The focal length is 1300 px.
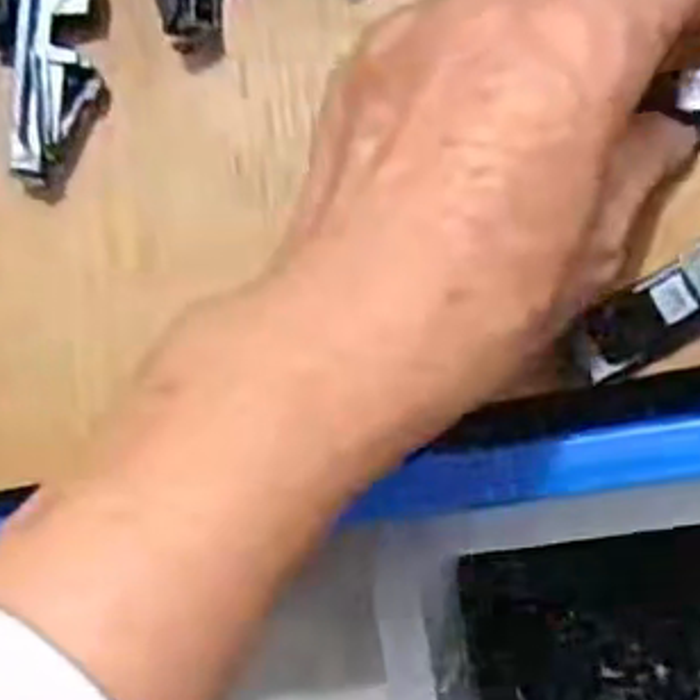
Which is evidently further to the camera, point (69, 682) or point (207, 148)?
point (207, 148)

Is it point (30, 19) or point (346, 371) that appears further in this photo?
point (30, 19)

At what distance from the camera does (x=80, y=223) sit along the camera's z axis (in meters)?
0.373

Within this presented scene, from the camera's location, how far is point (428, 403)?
10.18 inches

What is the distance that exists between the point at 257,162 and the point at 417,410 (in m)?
0.130

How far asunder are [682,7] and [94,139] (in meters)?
0.168

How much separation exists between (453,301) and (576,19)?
6.2 cm

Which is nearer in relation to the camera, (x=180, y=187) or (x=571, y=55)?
(x=571, y=55)

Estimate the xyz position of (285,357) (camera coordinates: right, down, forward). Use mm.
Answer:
(-12, 2, 254)

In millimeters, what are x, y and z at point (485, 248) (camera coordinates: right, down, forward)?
(27, -20, 263)

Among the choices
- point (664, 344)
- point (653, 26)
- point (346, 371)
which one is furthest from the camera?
point (664, 344)

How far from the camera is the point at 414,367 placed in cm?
25.6

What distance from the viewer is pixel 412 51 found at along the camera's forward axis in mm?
280

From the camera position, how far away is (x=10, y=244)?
14.77 inches

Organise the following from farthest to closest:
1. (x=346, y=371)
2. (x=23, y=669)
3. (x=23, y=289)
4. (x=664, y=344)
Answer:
(x=23, y=289) → (x=664, y=344) → (x=346, y=371) → (x=23, y=669)

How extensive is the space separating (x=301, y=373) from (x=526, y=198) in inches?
2.31

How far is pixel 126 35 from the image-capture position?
36.7cm

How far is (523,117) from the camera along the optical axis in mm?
265

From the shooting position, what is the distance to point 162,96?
0.369 meters

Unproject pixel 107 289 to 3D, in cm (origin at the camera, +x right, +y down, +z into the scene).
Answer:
(-6.7, -1.7, 37.2)

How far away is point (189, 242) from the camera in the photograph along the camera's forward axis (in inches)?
14.54

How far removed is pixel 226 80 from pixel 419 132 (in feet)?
0.366

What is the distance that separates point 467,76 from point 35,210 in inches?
6.04
